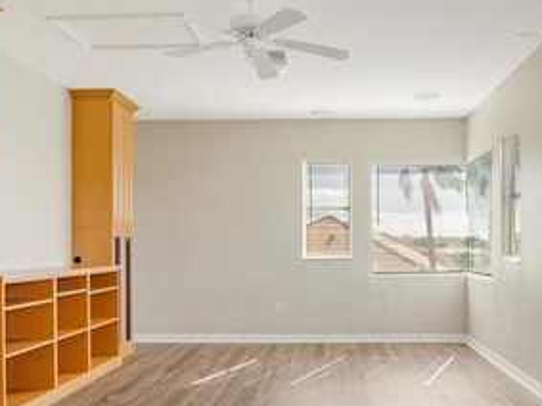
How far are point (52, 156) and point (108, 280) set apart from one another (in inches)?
49.8

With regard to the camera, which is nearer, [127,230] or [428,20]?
[428,20]

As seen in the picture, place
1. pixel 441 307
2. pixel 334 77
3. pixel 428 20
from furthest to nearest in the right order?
pixel 441 307 → pixel 334 77 → pixel 428 20

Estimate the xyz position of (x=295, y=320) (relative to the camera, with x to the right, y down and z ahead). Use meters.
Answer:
(0.33, 1.47, 6.94)

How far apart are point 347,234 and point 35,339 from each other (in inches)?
151

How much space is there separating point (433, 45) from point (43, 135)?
3492 mm

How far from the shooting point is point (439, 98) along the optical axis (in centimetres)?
599

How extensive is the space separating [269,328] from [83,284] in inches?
103

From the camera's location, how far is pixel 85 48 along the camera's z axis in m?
4.68

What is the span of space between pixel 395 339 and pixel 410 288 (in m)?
0.66

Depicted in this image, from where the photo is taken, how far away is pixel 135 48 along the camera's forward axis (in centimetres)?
462

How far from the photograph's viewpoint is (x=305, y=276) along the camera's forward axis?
6.97 meters

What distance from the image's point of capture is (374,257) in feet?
22.8

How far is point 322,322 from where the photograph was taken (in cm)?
691

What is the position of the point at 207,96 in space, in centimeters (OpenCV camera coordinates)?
(-62, -107, 604)

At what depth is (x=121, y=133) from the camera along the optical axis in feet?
20.0

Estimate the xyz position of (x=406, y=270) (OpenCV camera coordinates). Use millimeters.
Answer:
(1712, 857, 6913)

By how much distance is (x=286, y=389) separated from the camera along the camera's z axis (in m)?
4.57

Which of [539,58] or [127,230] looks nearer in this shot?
[539,58]

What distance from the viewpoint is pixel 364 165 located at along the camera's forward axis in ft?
23.1

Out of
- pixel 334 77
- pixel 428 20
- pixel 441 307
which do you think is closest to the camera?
pixel 428 20

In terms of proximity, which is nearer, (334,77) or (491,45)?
(491,45)

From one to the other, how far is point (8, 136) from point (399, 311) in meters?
4.55
